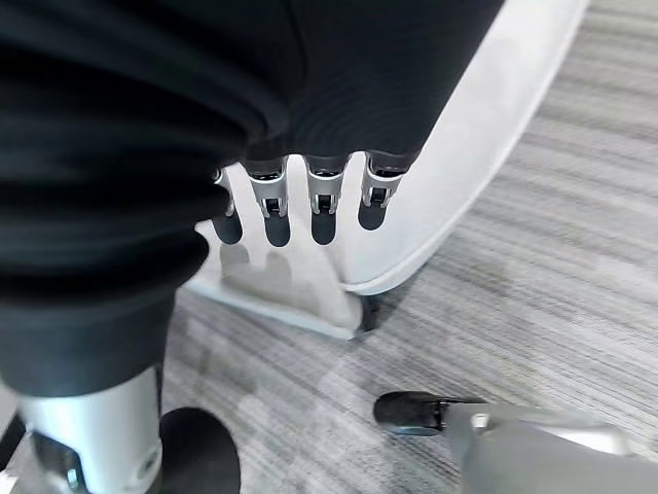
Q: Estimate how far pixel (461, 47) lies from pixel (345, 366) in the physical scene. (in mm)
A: Roughly 612 millimetres
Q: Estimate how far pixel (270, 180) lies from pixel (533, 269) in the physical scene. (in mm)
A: Roughly 615 millimetres
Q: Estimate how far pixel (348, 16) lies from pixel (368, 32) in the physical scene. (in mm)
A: Roughly 6 millimetres
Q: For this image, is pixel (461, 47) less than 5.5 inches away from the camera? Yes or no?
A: Yes
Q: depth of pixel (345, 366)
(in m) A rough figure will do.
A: Roughly 0.63 metres
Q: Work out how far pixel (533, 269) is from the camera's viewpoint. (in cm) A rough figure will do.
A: Roughly 60 centimetres
